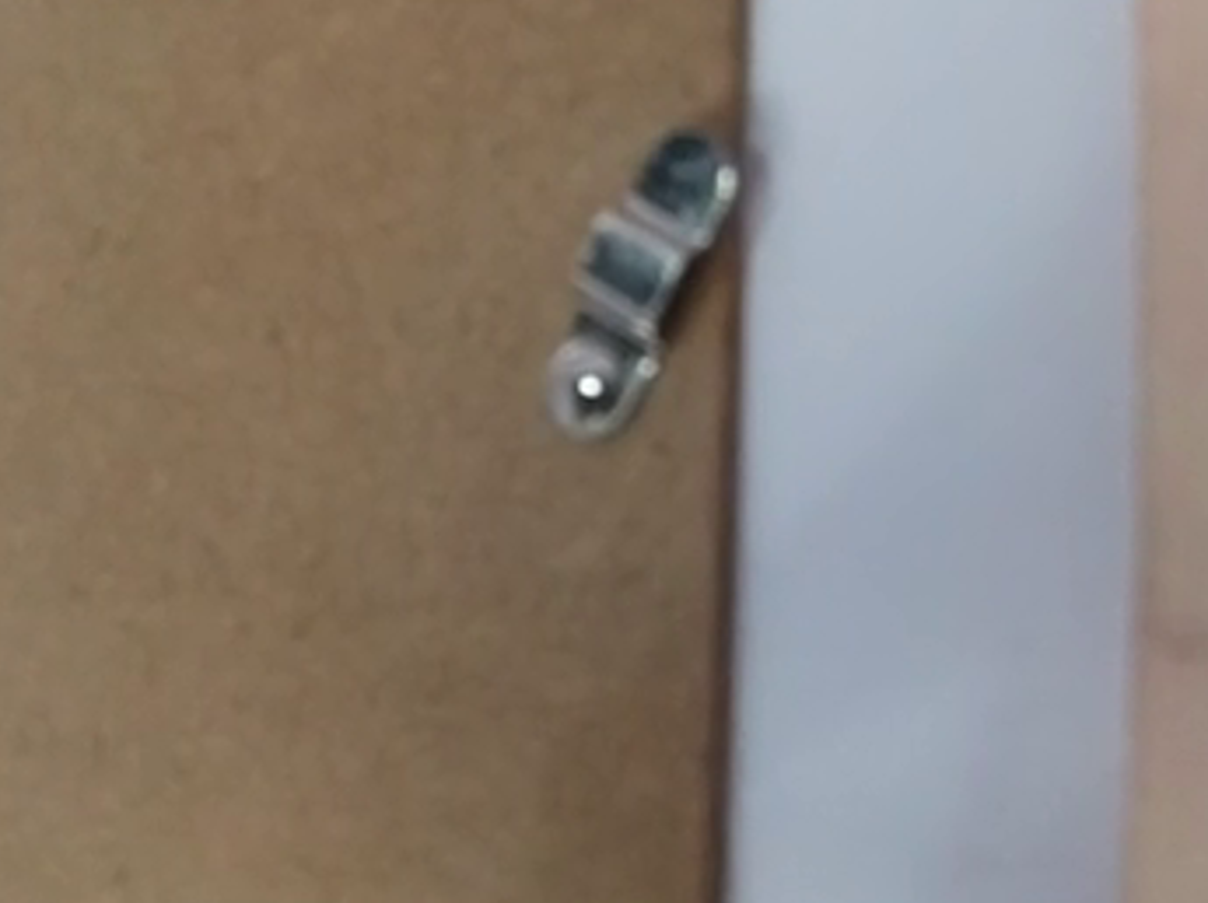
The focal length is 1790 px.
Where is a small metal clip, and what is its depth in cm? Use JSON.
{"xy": [642, 250], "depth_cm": 12.7}
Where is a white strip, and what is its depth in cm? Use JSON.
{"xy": [936, 547], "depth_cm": 11.6}
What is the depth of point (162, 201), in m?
0.162
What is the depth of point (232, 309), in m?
0.156
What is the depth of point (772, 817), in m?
0.124
